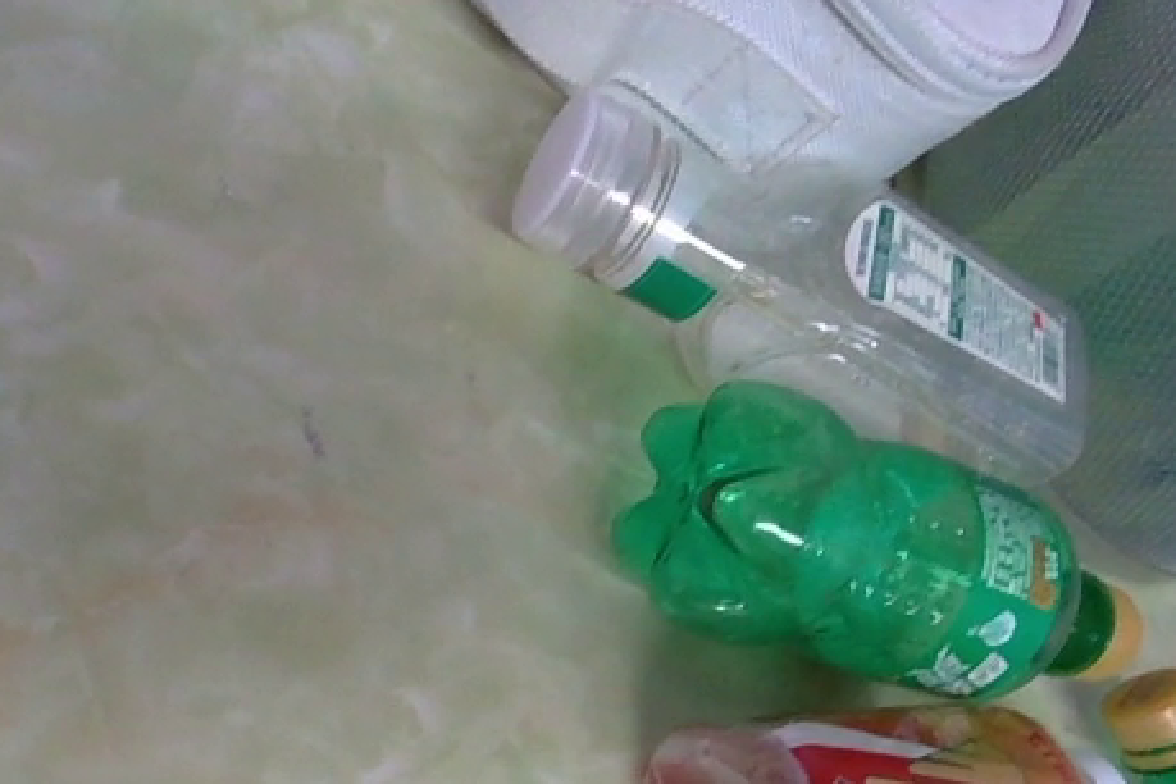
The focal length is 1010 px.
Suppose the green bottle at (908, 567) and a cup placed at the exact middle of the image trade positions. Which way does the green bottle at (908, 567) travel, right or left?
left
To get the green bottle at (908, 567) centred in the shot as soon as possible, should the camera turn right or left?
right
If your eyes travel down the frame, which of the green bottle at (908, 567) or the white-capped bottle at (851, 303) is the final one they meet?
the green bottle
